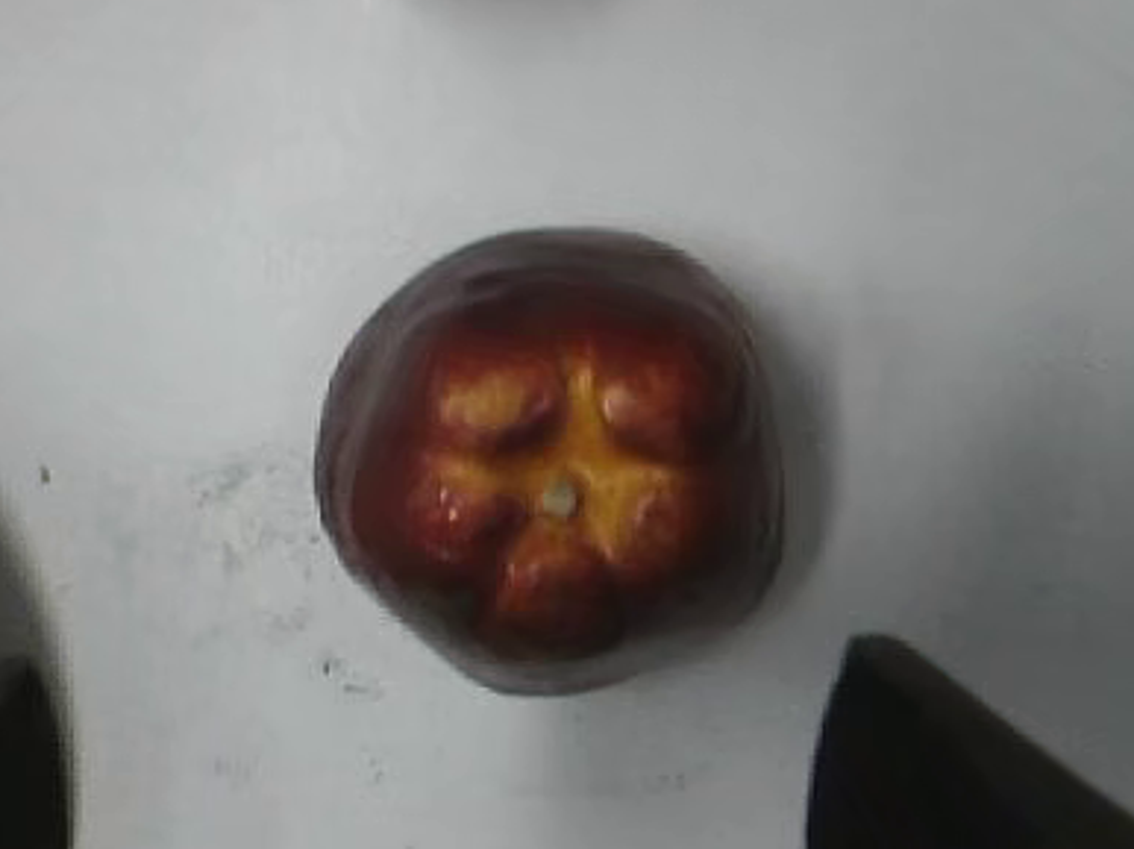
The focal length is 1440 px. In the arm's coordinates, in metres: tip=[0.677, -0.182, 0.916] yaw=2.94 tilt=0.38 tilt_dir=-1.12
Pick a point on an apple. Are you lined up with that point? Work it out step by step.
Apple: at (550, 459)
Spot straight below the gripper: (534, 626)
Gap right in the image ≈ 0.002 m
Gap up in the image ≈ 0.019 m
Image right, in the arm's axes = (cos(yaw), sin(yaw)) = (cos(2.94), sin(2.94)) = (-0.980, 0.200)
Image up, in the arm's axes = (-sin(yaw), cos(yaw)) = (-0.200, -0.980)
Move = gap right · image right + gap up · image up = 0.002 · (-0.980, 0.200) + 0.019 · (-0.200, -0.980) = (-0.006, -0.018) m
Target = tip + move = (0.677, -0.182) + (-0.006, -0.018) = (0.671, -0.200) m
Distance to move = √((-0.006)² + (-0.018)²) = 0.019 m
Lined up (within 0.02 m)? 0.019 < 0.02, so yes
